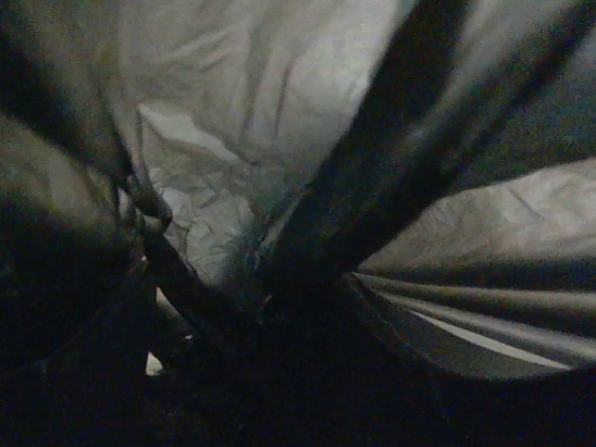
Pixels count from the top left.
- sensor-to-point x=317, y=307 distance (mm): 136
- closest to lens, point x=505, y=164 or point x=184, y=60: point x=184, y=60
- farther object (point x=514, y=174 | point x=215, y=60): point x=514, y=174
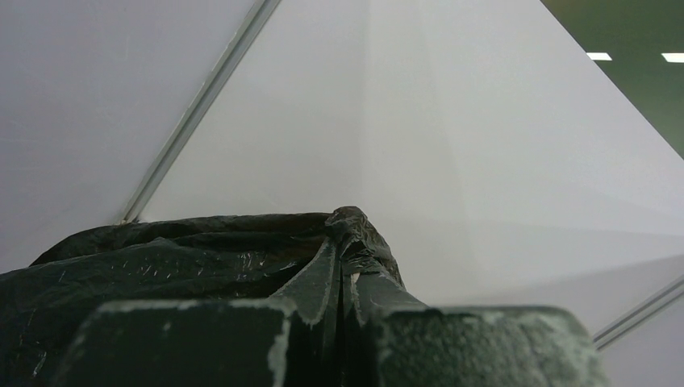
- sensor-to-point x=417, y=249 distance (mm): 881
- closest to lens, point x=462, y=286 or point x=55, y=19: point x=55, y=19
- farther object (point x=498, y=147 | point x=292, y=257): point x=498, y=147
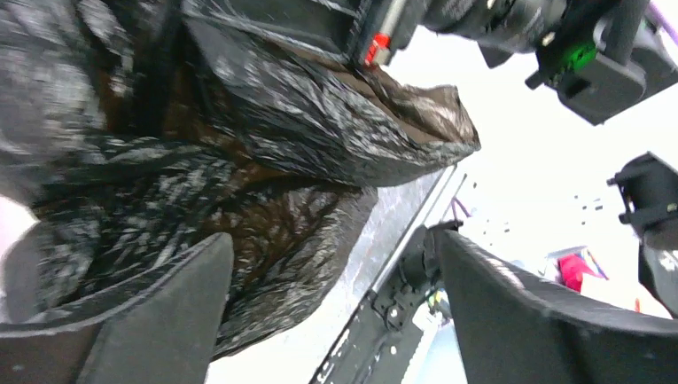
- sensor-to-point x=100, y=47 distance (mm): 174
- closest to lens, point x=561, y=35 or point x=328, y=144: point x=328, y=144
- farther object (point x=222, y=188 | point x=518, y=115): point x=518, y=115
